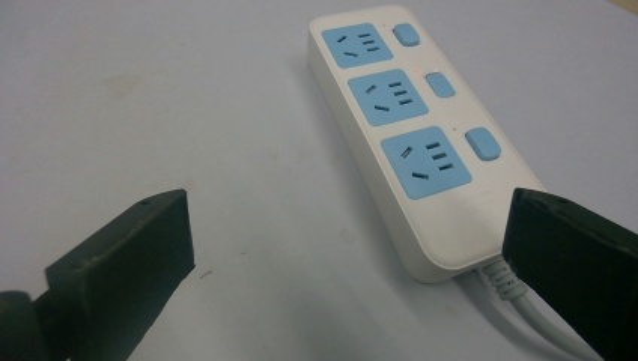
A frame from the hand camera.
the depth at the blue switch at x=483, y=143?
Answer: 15.9 cm
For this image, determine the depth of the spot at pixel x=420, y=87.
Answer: 17.9 cm
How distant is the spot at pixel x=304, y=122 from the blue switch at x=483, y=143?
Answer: 9.9 cm
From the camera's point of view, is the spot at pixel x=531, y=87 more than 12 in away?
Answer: no
